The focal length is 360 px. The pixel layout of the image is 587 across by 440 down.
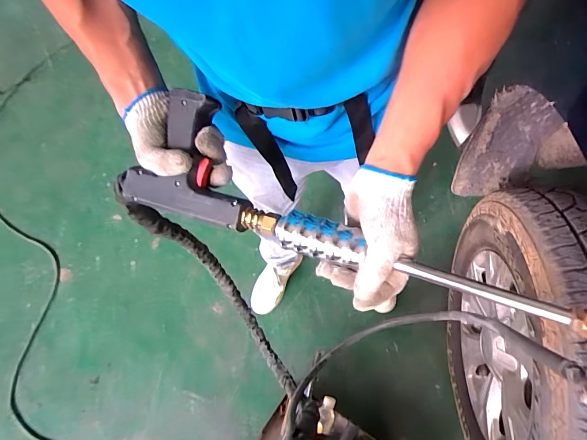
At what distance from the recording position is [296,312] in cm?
123.8

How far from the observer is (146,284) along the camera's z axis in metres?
1.390

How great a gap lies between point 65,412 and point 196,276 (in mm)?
548

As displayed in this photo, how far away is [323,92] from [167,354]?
1.135 meters

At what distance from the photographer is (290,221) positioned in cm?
39.3

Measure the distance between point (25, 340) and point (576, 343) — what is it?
1.551 metres

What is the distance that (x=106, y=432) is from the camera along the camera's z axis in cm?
112.0

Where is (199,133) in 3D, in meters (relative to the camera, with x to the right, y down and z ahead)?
(-0.109, -0.103, 0.440)

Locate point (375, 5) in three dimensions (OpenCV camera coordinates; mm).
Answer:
(67, -173, 286)

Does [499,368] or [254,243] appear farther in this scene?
[254,243]

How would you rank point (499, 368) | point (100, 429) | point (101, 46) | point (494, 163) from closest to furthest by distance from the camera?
point (101, 46) < point (499, 368) < point (494, 163) < point (100, 429)

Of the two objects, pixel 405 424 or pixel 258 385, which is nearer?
pixel 405 424

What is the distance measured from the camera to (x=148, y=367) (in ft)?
3.977

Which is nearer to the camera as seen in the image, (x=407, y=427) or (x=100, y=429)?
(x=407, y=427)

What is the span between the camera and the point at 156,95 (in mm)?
462

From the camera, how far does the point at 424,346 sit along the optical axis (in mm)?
1127

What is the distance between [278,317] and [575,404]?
917 millimetres

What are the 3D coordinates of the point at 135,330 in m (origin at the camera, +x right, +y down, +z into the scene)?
(-0.550, 0.390, 1.306)

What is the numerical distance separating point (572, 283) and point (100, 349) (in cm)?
134.4

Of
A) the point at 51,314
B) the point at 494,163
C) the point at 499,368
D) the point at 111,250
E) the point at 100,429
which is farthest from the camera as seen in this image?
the point at 111,250

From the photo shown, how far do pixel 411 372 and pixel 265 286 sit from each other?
0.551m

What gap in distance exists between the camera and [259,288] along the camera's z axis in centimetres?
123.4

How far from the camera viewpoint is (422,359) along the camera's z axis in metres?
1.108
